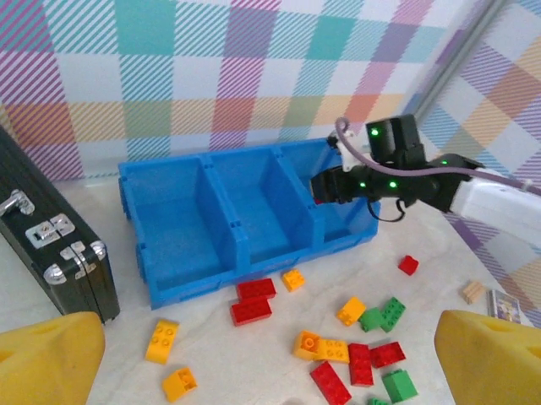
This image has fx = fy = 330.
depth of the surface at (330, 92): 773 mm
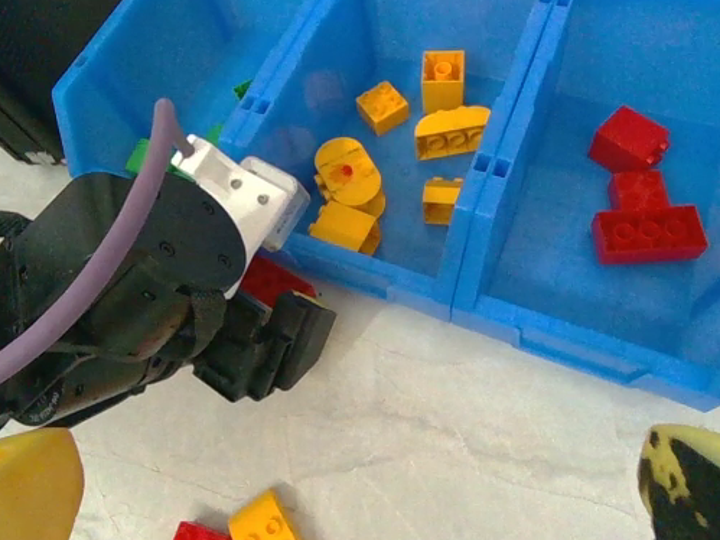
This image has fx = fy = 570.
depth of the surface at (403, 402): 377 mm
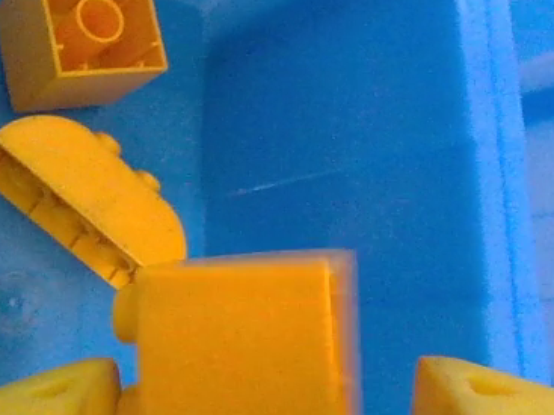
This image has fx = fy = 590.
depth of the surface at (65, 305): 179 mm
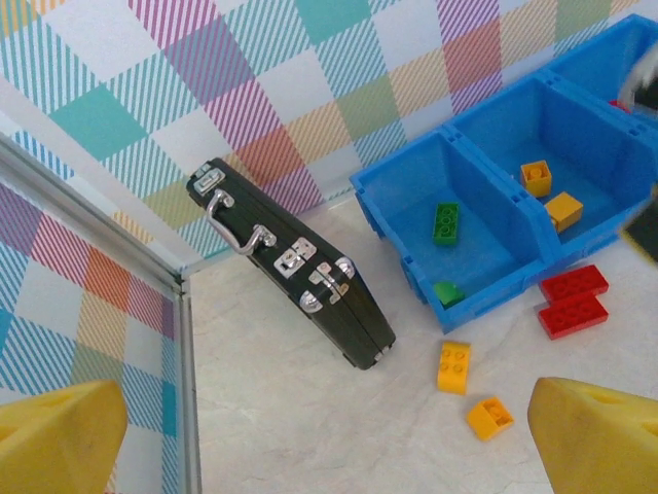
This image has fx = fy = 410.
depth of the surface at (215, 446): 553 mm
